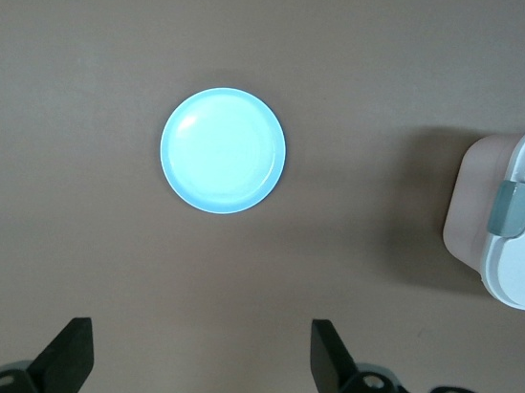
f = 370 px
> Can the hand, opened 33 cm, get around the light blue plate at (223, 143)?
Yes.
